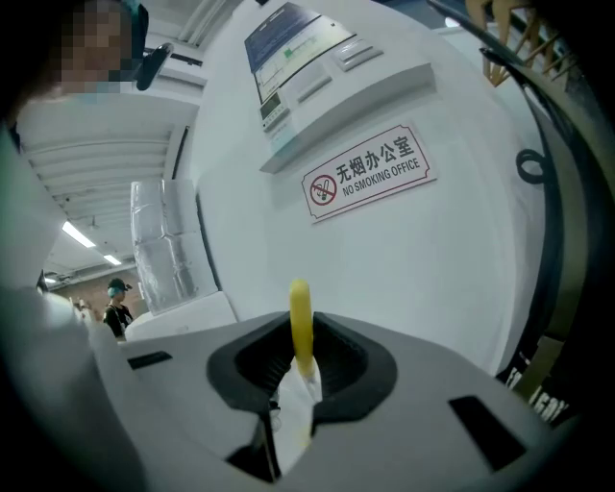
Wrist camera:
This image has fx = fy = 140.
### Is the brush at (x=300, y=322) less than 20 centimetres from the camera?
Yes.

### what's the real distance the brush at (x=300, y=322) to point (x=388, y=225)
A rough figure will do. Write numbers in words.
Twenty-two centimetres.

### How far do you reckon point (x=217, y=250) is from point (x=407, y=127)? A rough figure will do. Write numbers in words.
Eighty-one centimetres.

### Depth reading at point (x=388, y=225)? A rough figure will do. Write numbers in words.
Twenty-four centimetres.

